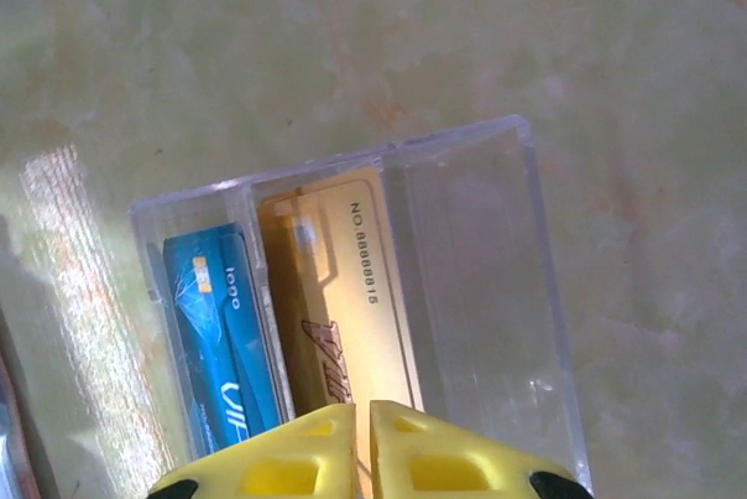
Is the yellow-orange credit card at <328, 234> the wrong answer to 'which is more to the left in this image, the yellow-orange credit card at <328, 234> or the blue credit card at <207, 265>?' yes
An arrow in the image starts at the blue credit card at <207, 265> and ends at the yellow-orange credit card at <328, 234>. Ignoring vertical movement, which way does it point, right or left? right
